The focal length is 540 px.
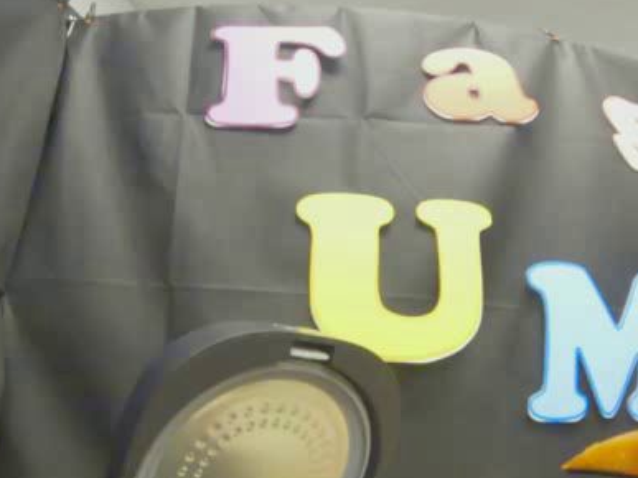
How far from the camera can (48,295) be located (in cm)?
83.8

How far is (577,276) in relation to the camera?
3.050 ft

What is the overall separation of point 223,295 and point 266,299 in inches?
2.92

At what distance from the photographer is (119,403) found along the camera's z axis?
0.780 meters

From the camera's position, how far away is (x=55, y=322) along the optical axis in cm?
81.9

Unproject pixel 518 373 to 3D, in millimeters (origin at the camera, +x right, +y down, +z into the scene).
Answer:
(366, 241, 866)

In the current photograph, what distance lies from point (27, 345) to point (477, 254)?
0.828 metres

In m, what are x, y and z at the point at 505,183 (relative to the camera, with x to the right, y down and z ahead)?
(0.379, -0.139, 1.019)

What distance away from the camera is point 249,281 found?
905mm

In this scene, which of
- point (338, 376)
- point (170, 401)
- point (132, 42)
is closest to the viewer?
point (170, 401)

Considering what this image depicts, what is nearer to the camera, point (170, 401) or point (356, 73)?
point (170, 401)

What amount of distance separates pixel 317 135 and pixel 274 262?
0.330m

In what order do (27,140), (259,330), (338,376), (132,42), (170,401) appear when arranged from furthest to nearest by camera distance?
1. (132,42)
2. (27,140)
3. (338,376)
4. (259,330)
5. (170,401)

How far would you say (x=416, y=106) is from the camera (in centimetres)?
111.1

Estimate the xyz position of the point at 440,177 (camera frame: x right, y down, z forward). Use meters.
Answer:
(0.245, -0.144, 1.026)

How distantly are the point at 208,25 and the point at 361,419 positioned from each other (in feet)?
3.855

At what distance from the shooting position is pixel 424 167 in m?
1.037

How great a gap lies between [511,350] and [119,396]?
0.692m

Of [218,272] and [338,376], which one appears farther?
[218,272]

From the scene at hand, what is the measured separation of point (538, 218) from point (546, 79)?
1.406ft

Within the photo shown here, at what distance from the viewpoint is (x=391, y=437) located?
1.364 feet

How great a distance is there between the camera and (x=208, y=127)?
3.477 ft
